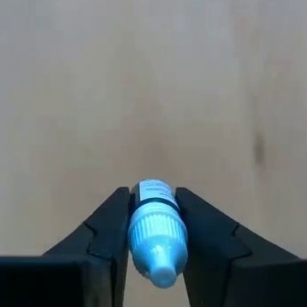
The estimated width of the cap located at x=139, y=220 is 15 millimeters.
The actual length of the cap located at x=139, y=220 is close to 23 millimeters.
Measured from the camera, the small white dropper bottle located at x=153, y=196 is 89 millimeters away.
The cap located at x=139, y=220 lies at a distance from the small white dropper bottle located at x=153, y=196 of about 13 millimeters.
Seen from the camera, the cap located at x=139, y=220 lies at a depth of 79 millimeters.
